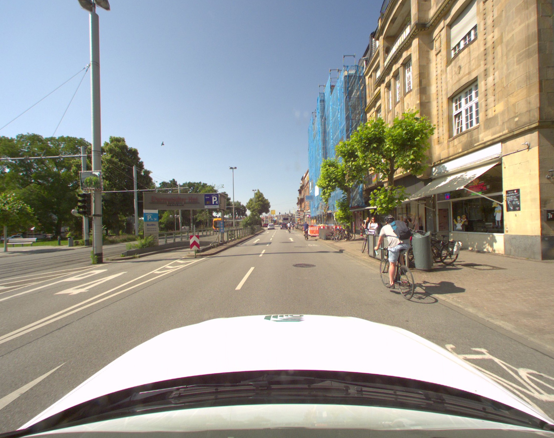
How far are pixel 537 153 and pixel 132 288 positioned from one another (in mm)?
12782

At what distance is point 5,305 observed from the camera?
17.9ft

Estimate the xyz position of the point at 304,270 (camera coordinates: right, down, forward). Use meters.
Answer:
(0.88, 1.66, 7.84)

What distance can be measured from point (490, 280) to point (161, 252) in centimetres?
1713

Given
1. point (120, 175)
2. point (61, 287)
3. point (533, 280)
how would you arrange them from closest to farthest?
1. point (533, 280)
2. point (61, 287)
3. point (120, 175)

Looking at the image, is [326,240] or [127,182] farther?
[127,182]

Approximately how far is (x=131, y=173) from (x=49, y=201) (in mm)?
17459

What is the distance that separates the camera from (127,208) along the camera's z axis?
3568 centimetres

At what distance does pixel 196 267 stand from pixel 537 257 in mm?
11589

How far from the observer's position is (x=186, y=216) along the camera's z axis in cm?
6358

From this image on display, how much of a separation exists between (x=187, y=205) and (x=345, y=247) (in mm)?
11750

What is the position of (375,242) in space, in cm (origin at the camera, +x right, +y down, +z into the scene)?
(390, 95, 950)

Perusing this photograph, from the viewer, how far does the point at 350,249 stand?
12549 millimetres

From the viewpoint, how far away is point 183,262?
428 inches

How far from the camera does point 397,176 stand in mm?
15649

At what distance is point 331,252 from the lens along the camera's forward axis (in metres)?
12.9

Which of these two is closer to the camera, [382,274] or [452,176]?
[382,274]

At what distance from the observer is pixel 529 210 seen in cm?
784

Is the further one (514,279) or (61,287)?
(61,287)

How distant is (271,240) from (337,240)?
6.19 metres

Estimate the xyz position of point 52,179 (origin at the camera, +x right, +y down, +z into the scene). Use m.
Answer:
(-37.67, -6.48, 41.03)

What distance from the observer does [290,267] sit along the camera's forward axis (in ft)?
27.8

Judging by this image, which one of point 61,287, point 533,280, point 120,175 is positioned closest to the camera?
point 533,280
